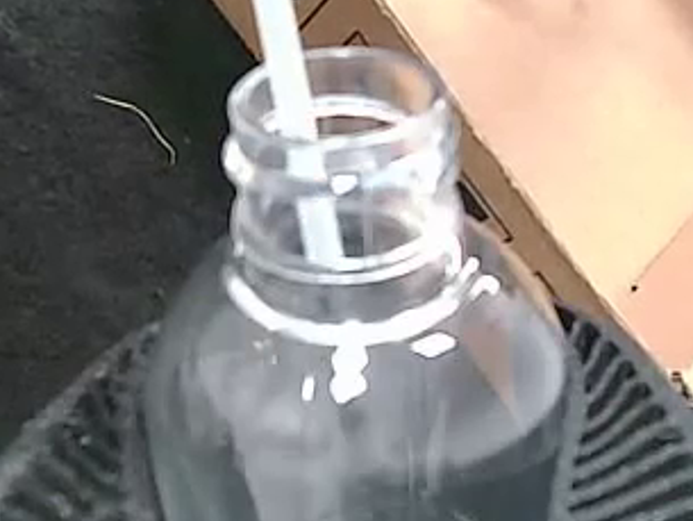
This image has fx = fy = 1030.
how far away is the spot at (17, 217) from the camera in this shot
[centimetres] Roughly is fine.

21 centimetres

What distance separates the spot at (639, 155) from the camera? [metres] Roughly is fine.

0.30 metres

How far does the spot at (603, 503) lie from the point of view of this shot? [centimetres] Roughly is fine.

10 centimetres

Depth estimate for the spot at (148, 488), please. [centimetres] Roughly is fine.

11 centimetres

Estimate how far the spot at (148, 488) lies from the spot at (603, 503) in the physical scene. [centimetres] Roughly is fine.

5 centimetres

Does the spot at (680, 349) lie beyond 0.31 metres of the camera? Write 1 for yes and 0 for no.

0

